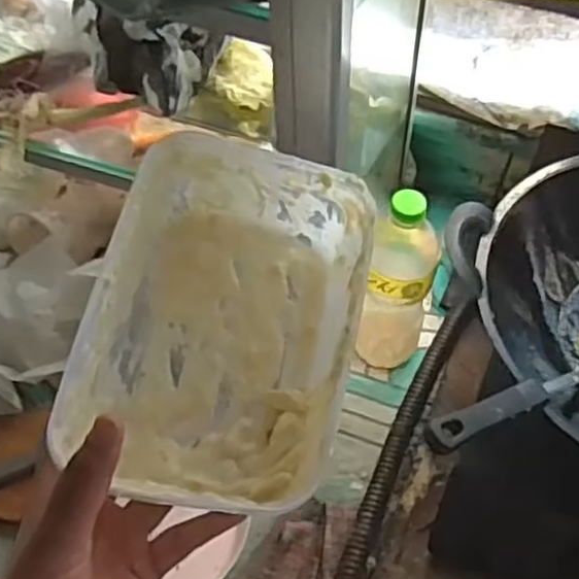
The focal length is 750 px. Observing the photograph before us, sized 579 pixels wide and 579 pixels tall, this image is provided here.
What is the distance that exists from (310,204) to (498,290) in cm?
25.4

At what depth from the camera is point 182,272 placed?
1.598 feet

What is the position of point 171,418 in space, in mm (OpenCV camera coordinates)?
(-67, 76, 458)

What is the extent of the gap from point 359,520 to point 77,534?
412 millimetres

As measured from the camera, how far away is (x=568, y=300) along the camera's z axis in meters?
0.71

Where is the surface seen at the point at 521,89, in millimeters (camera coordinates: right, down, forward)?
(257, -221, 792)

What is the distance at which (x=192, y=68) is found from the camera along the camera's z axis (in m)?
0.70

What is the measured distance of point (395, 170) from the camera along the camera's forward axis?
87.5 cm

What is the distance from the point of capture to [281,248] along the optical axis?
19.79 inches

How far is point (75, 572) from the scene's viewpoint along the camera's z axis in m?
0.35

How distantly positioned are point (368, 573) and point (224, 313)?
1.142 ft

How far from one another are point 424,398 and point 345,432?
0.307 feet

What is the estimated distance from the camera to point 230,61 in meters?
0.76

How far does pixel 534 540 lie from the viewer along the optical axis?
678mm

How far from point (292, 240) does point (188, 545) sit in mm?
203

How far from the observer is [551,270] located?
673 mm

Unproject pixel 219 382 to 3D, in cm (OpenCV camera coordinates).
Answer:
(-4.0, 5.7, 47.0)
